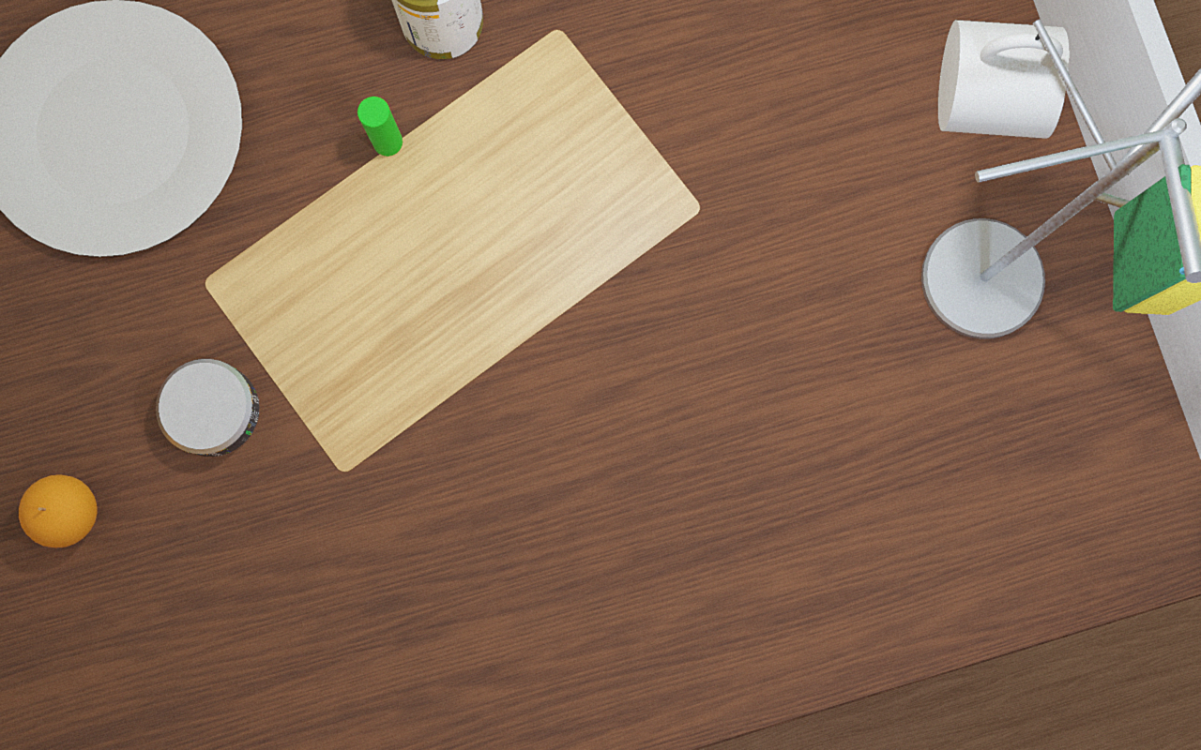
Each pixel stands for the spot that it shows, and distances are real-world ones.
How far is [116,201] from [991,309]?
2.660ft

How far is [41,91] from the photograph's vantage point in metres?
1.25

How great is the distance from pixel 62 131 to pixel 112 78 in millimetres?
68

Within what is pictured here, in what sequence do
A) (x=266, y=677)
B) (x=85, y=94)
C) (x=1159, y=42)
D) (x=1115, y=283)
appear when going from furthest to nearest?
(x=85, y=94) > (x=266, y=677) > (x=1159, y=42) > (x=1115, y=283)

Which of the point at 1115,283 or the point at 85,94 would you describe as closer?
the point at 1115,283

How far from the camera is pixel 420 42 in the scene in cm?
122.7

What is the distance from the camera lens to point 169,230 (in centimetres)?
122.3

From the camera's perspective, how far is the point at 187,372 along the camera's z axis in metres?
1.18

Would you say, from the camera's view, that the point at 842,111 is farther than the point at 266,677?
Yes

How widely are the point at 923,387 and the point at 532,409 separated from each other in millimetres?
357

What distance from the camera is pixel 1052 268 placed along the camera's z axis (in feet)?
4.05

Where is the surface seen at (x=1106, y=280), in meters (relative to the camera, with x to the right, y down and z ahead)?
(0.467, -0.087, 1.233)

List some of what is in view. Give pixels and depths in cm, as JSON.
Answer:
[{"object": "can", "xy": [207, 408], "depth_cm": 117.8}, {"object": "cylinder", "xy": [380, 126], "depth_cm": 116.8}]

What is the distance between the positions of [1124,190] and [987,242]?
0.418 ft

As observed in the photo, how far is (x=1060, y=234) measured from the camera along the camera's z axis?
1.24m

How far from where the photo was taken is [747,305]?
4.032 feet

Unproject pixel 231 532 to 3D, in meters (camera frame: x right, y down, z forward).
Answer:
(-0.331, 0.142, 1.196)

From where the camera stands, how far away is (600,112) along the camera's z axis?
1255mm
